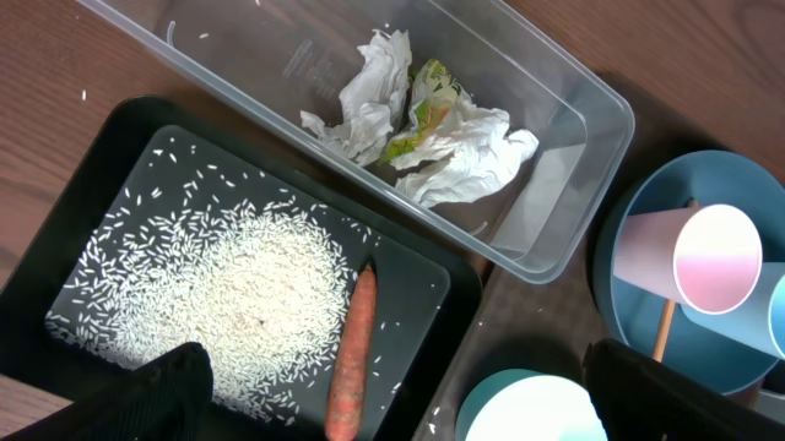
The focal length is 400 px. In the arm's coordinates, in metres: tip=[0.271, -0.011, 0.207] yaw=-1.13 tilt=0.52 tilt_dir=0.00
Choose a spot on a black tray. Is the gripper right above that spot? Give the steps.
Black tray: pixel (55, 368)
Spot straight below the gripper: (327, 268)
Gap right in the picture ~ -0.175 m
Gap up in the picture ~ -0.062 m
Picture right, in the arm's axes = (cos(yaw), sin(yaw)) = (cos(-1.13), sin(-1.13)) = (0.427, -0.904)
Picture up, in the arm's axes = (-sin(yaw), cos(yaw)) = (0.904, 0.427)
Move = gap right * picture right + gap up * picture up = -0.175 * (0.427, -0.904) + (-0.062) * (0.904, 0.427) = (-0.131, 0.132) m
Target = tip + move = (0.271, -0.011) + (-0.131, 0.132) = (0.140, 0.121) m
Distance to move = sqrt((-0.131)**2 + 0.132**2) = 0.186 m
Lined up (within 0.02 m)? 0.186 >= 0.02, so no
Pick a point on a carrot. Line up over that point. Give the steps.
Carrot: pixel (347, 387)
Spot straight below the gripper: (327, 268)
Gap right in the picture ~ 0.013 m
Gap up in the picture ~ -0.083 m
Picture right, in the arm's axes = (cos(yaw), sin(yaw)) = (cos(-1.13), sin(-1.13)) = (0.427, -0.904)
Picture up, in the arm's axes = (-sin(yaw), cos(yaw)) = (0.904, 0.427)
Move = gap right * picture right + gap up * picture up = 0.013 * (0.427, -0.904) + (-0.083) * (0.904, 0.427) = (-0.069, -0.047) m
Target = tip + move = (0.271, -0.011) + (-0.069, -0.047) = (0.202, -0.058) m
Distance to move = sqrt((-0.069)**2 + (-0.047)**2) = 0.083 m
Lined up already (within 0.02 m)? 0.083 >= 0.02, so no
